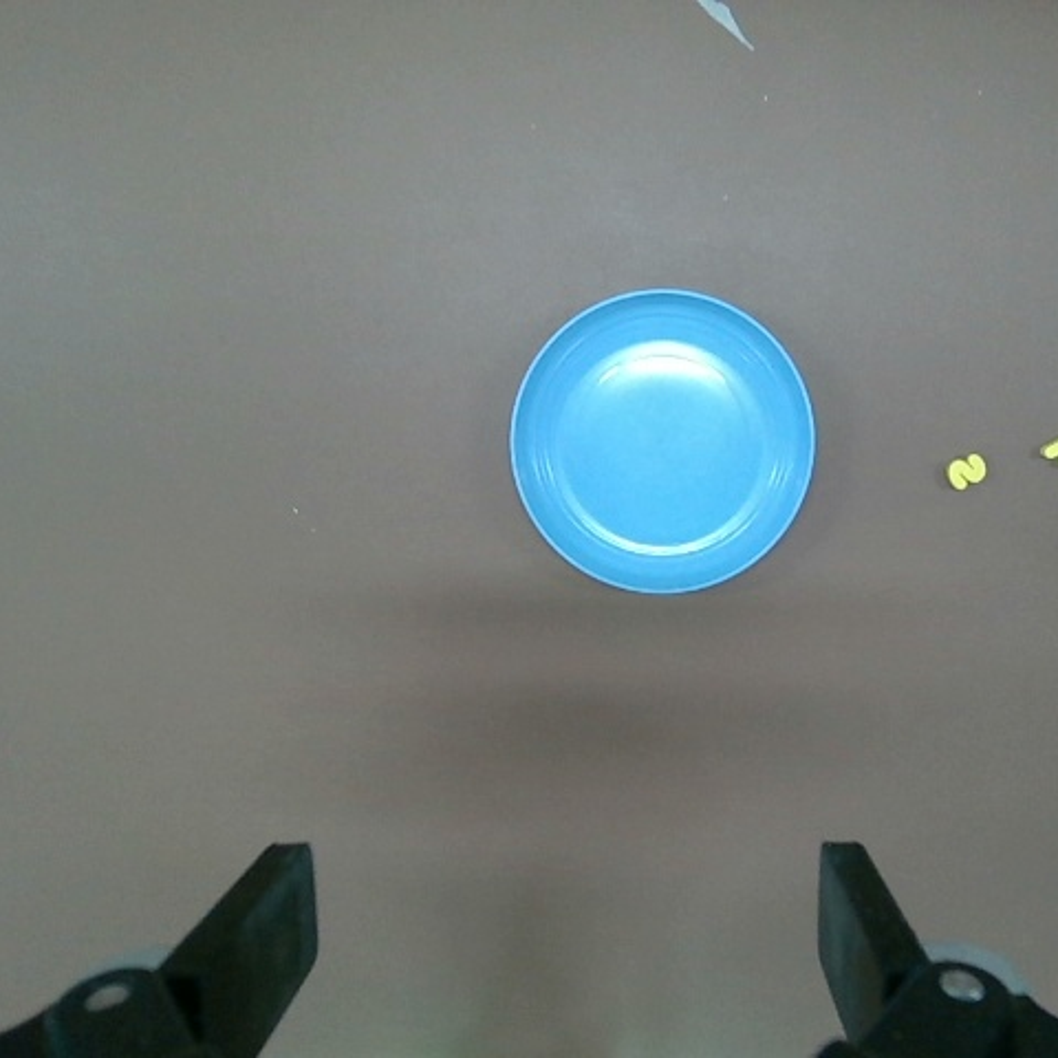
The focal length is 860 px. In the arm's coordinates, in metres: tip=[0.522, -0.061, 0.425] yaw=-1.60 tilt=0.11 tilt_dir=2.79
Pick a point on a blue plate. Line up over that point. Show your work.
Blue plate: pixel (664, 413)
Spot straight below the gripper: (631, 509)
Gap right in the image: about 0.022 m
Gap up in the image: about 0.064 m
Image right, in the arm's axes = (cos(yaw), sin(yaw)) = (cos(-1.60), sin(-1.60)) = (-0.029, -1.000)
Image up, in the arm's axes = (-sin(yaw), cos(yaw)) = (1.000, -0.029)
Move = gap right * image right + gap up * image up = 0.022 * (-0.029, -1.000) + 0.064 * (1.000, -0.029) = (0.063, -0.024) m
New position = tip + move = (0.522, -0.061) + (0.063, -0.024) = (0.585, -0.085) m
Length of the move = sqrt(0.063^2 + (-0.024)^2) = 0.067 m
Lined up before moving (within 0.02 m)? 0.067 >= 0.02, so no
